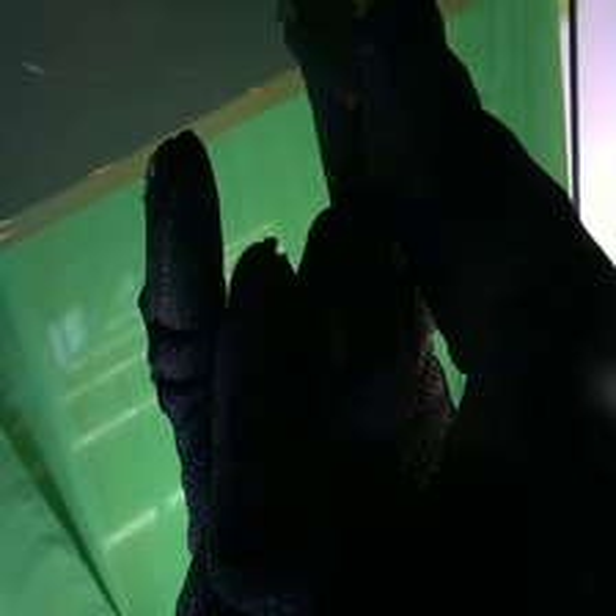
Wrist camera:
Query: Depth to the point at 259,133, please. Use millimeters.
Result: 759 mm.
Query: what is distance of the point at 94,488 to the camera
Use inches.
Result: The depth is 32.4 in.
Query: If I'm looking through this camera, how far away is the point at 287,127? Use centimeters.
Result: The point at 287,127 sits about 77.3 cm away.
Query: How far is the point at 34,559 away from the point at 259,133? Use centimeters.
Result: Best guess: 84.9 cm.
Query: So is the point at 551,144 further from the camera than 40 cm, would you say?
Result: yes
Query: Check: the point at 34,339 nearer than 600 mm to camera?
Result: no
